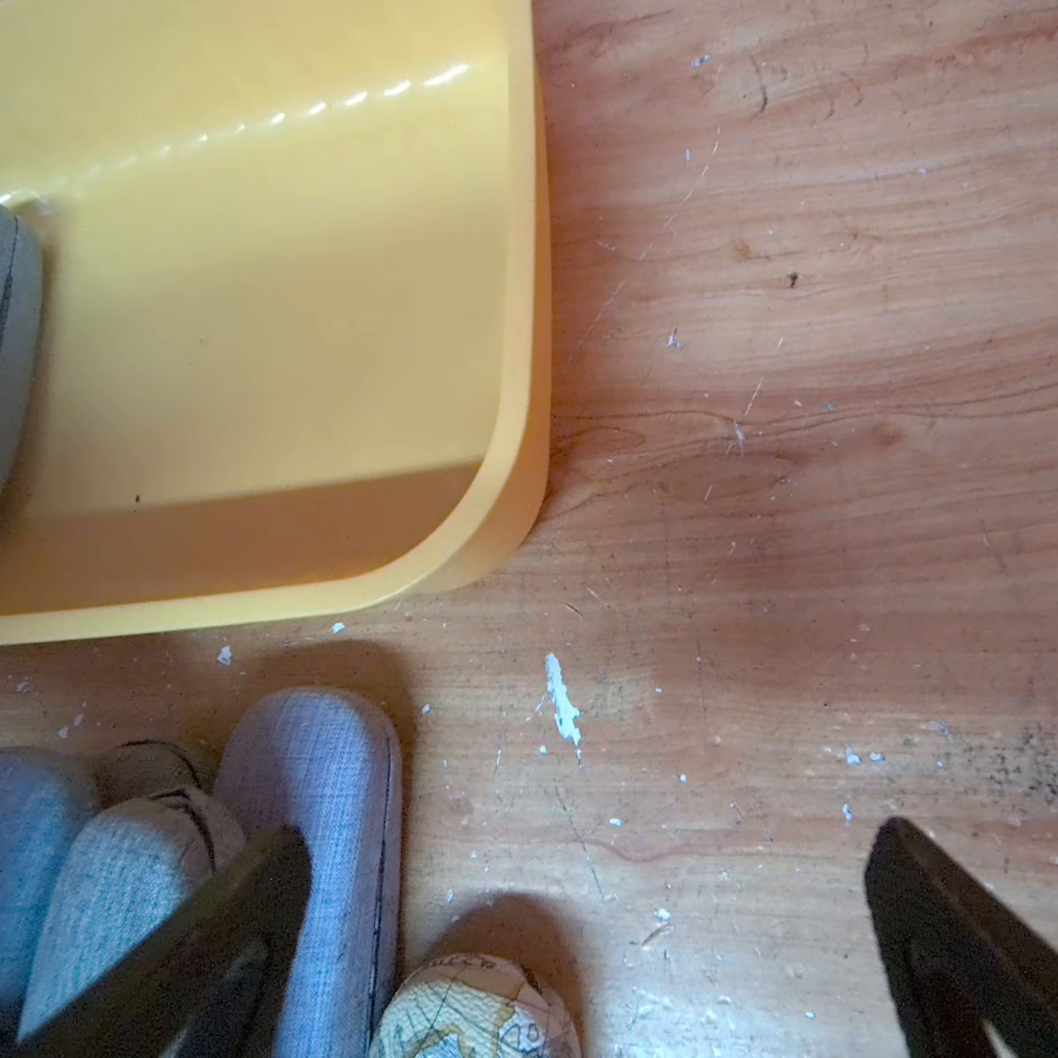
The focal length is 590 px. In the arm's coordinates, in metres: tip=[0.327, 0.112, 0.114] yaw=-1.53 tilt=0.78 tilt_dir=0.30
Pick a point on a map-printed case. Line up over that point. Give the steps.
Map-printed case: pixel (478, 1007)
Going straight down, the gripper lands at: (672, 782)
Gap right in the picture ≈ -0.051 m
Gap up in the picture ≈ -0.052 m
Picture right, in the arm's axes = (cos(yaw), sin(yaw)) = (cos(-1.53), sin(-1.53)) = (0.041, -0.999)
Picture up, in the arm's axes = (-sin(yaw), cos(yaw)) = (0.999, 0.041)
Move = gap right · picture right + gap up · picture up = -0.051 · (0.041, -0.999) + (-0.052) · (0.999, 0.041) = (-0.054, 0.049) m
Goal = tip + move = (0.327, 0.112) + (-0.054, 0.049) = (0.273, 0.161) m
Distance to move = √((-0.054)² + 0.049²) = 0.073 m
Lined up to begin with (within 0.02 m)? 0.073 ≥ 0.02, so no
